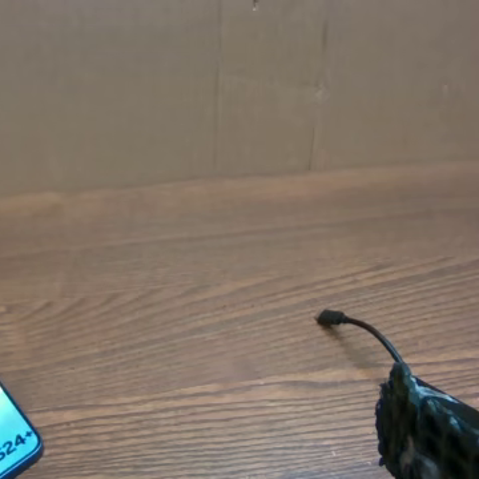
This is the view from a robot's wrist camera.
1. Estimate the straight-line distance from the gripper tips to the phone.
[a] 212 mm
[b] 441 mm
a
